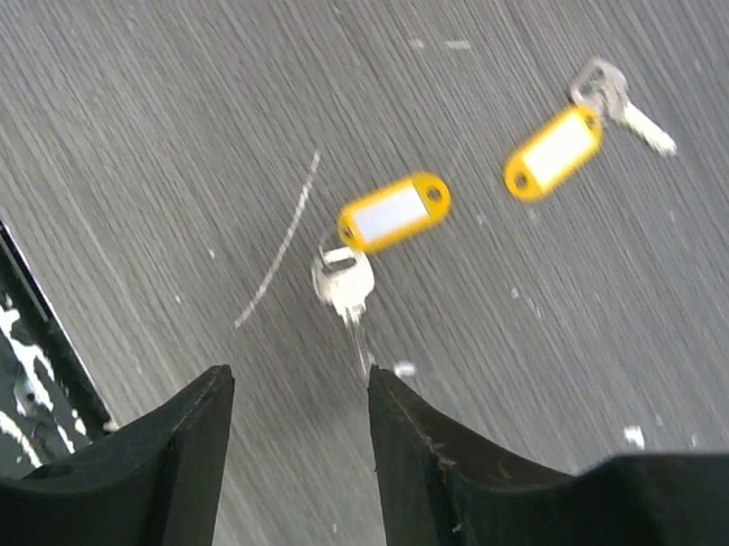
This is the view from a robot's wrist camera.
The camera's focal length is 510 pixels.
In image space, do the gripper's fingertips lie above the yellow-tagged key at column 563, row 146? No
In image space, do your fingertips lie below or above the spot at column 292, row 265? Below
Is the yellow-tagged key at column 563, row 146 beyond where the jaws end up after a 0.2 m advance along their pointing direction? No
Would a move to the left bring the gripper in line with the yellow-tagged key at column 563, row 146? No
